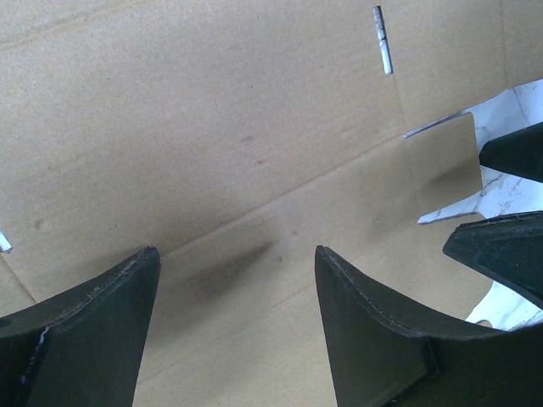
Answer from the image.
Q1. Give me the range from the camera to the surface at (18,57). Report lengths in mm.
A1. 116

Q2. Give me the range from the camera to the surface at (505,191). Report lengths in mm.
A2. 228

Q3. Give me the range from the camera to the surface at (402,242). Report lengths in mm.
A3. 203

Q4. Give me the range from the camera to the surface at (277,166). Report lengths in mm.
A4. 162

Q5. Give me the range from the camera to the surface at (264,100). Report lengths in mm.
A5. 153

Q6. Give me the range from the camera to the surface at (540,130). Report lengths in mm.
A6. 188

